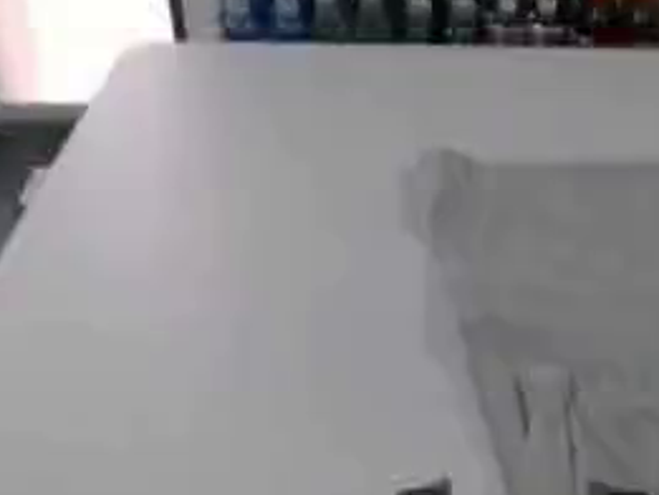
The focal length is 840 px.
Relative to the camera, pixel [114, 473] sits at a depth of 31.7cm.
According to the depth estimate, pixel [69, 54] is 211.1cm from the camera.
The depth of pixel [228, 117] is 55.8cm.
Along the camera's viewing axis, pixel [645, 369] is 34.3cm out.
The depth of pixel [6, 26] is 208.3cm.
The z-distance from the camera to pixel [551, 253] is 41.9cm.
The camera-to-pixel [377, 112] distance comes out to 55.7cm.
